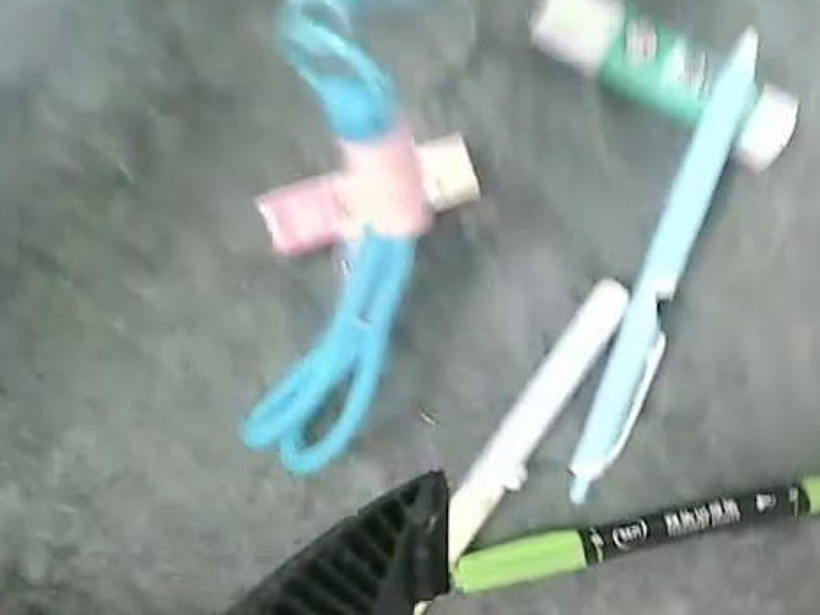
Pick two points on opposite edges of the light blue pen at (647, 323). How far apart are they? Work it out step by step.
Real size ~ 15.5 cm
Edges: (583, 501), (753, 31)
Apparent size = sqrt((753 - 583)**2 + (501 - 31)**2) = 500 px
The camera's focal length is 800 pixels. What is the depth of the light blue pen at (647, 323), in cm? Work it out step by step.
Depth = focal length * real size / apparent size = 800 * 15.5 / 500 = 24.8 cm
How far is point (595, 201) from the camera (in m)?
0.246
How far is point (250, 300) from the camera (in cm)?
23.6
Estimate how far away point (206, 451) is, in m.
0.239
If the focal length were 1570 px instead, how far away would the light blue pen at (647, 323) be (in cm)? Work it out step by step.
Depth = focal length * real size / apparent size = 1570 * 15.5 / 500 = 48.7 cm
